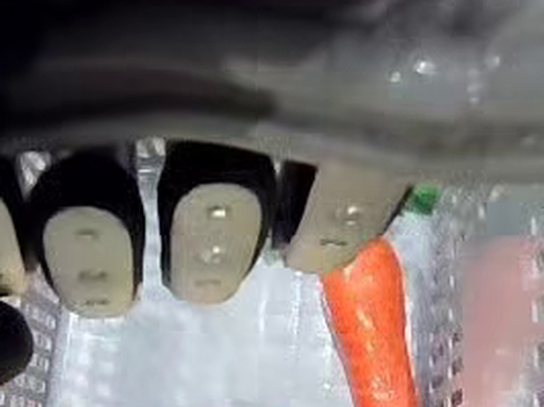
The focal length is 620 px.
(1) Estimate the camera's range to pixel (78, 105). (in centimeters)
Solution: Roughly 6.4 centimeters.
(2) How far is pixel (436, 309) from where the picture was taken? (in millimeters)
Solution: Roughly 315 millimeters.
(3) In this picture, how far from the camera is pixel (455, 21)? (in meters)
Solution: Roughly 0.063 meters.
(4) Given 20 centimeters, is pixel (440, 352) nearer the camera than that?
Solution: No.
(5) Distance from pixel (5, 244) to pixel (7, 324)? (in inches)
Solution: Roughly 0.8 inches.
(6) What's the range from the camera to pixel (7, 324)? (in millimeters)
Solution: Roughly 99 millimeters.
